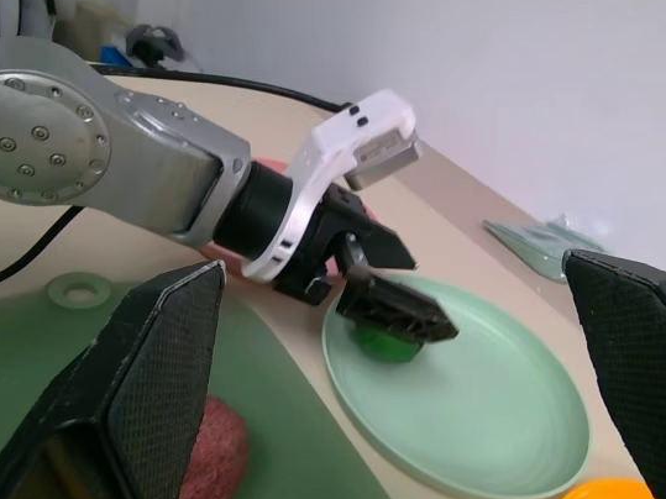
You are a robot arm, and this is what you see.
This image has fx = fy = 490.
Query: What's the camera depth reading for the spot at pixel [168, 189]?
Result: about 22.9 centimetres
Query: Need depth of the spot at pixel [294, 240] from the camera.
Result: about 25.6 centimetres
Query: What is the true 3D distance from the spot at pixel [25, 62] to the spot at pixel [363, 300]?
Result: about 19.1 centimetres
Query: The spot at pixel [372, 460] from the spot at pixel [367, 240], distance?
Result: about 12.7 centimetres
Query: distance camera the spot at pixel [363, 300]
Result: about 27.8 centimetres
Query: Looking at this photo, would you say the spot at pixel [372, 460] is nearer to the camera than the spot at pixel [654, 432]?
Result: nope
Query: Tell me if the spot at pixel [25, 62] is farther away than the spot at pixel [367, 240].
Result: nope
